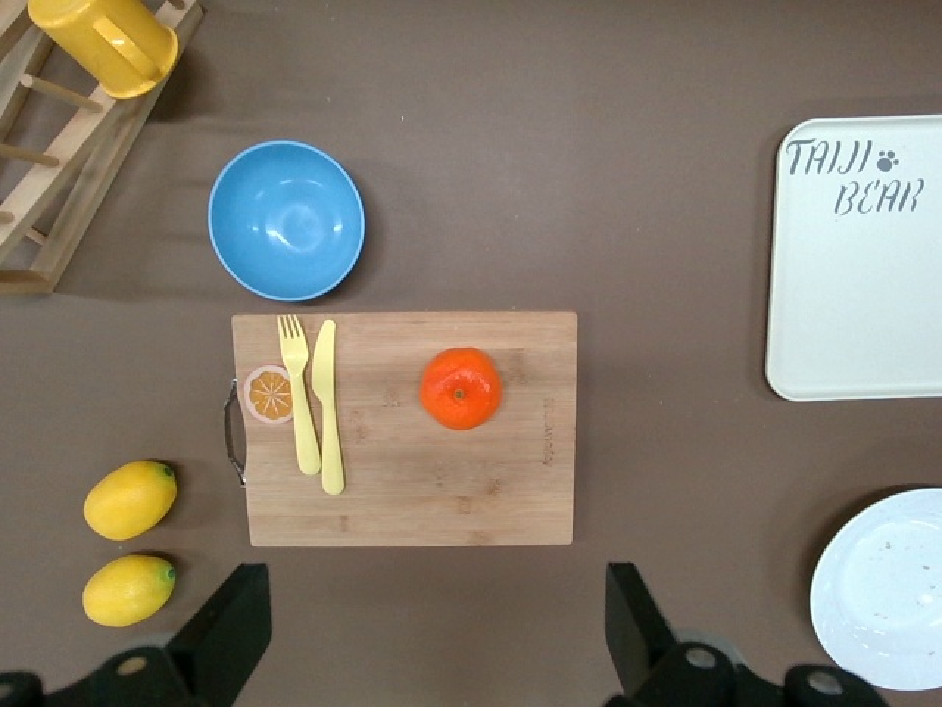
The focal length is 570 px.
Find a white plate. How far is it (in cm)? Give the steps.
Pixel: (855, 298)
Edge pixels: (854, 118), (854, 398)
Size in pixels = 398 - 118 = 280 px
True size ~ 26.5 cm
Distance from the camera = focal length * true size / size in pixels = 570 * 26.5 / 280 = 53.9 cm
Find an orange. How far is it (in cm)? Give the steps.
Pixel: (462, 389)
Edge pixels: (420, 388), (501, 388)
Size in pixels = 501 - 420 = 81 px
True size ~ 7.1 cm
Distance from the camera = focal length * true size / size in pixels = 570 * 7.1 / 81 = 50.0 cm
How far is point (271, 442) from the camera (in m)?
0.561
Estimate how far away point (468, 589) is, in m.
0.598
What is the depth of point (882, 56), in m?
0.514
